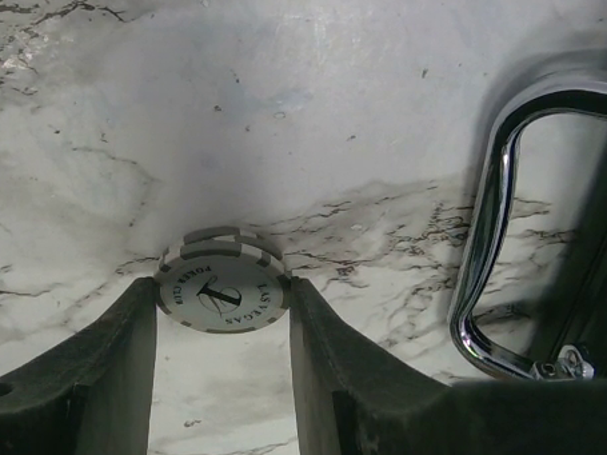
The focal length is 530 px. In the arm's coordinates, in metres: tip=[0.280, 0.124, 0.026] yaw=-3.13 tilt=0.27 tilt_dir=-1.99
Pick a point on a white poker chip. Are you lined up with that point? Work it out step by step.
White poker chip: pixel (222, 284)
Spot straight below the gripper: (226, 290)
Gap right in the picture ≈ -0.001 m
Gap up in the picture ≈ 0.002 m
Picture right, in the arm's axes = (cos(yaw), sin(yaw)) = (cos(-3.13), sin(-3.13)) = (-1.000, -0.012)
Picture up, in the arm's axes = (-sin(yaw), cos(yaw)) = (0.012, -1.000)
Move = gap right · picture right + gap up · picture up = -0.001 · (-1.000, -0.012) + 0.002 · (0.012, -1.000) = (0.001, -0.002) m
Target = tip + move = (0.280, 0.124) + (0.001, -0.002) = (0.281, 0.122) m
Distance to move = √(0.001² + (-0.002)²) = 0.002 m
Lined up (within 0.02 m)? 0.002 < 0.02, so yes
